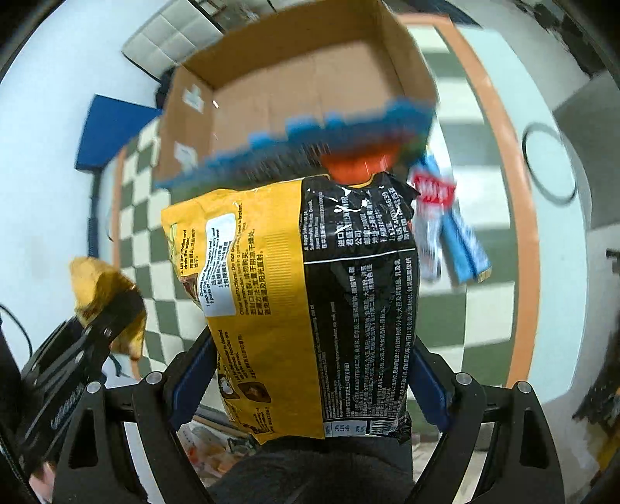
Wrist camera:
Which of the spot at <457, 438> and the spot at <181, 371> is at the greater distance from the camera?
Answer: the spot at <181, 371>
Depth to the spot at <125, 195>, please. Measure in millimetres.
Answer: 515 millimeters
Is the spot at <431, 155> nearer to the point the photo was taken from than the spot at <252, 275>? Reply YES or NO.
Answer: NO
Estimate how far from the lens the spot at <186, 382> is. Measure in millimetres.
Answer: 69 millimeters
What is the depth value of the spot at <241, 365>, in millimetres?
Answer: 91 millimeters
For the log: distance between the spot at <252, 275> and the spot at <431, 155>, in millimetres?
Answer: 300 millimeters
